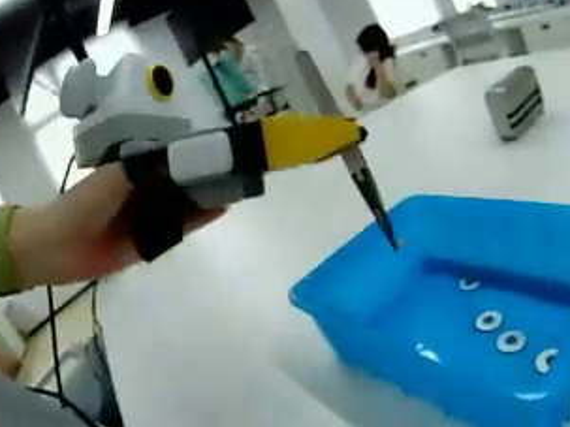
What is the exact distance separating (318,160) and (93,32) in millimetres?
4584

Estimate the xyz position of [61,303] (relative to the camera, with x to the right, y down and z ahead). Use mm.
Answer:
(-2359, 869, 3603)

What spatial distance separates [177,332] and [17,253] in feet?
0.677

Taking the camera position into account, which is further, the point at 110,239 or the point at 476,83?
the point at 476,83

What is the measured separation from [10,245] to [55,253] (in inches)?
1.32

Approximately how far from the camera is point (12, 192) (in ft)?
11.167

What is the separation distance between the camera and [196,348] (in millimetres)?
335

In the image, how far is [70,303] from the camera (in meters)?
3.671

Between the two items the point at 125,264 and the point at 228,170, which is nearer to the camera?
the point at 228,170

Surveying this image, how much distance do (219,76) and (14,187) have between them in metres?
2.934

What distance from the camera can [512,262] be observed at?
21.3 centimetres

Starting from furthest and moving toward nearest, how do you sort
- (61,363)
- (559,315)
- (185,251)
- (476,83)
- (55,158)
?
1. (55,158)
2. (61,363)
3. (476,83)
4. (185,251)
5. (559,315)

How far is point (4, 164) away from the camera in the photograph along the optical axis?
335.0 centimetres

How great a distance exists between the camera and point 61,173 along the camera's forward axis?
3663 millimetres

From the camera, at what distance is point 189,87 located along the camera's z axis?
4292mm

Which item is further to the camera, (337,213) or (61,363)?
(61,363)

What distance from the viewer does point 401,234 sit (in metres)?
0.271

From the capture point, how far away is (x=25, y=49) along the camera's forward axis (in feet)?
9.630

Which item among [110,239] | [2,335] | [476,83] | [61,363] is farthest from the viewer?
[2,335]

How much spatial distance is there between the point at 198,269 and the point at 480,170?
1.206 ft

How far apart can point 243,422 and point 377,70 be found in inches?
85.91

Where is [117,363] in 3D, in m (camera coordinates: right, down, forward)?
(-0.186, 0.156, 0.382)

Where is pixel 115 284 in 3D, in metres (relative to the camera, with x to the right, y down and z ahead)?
(-0.310, 0.122, 0.668)
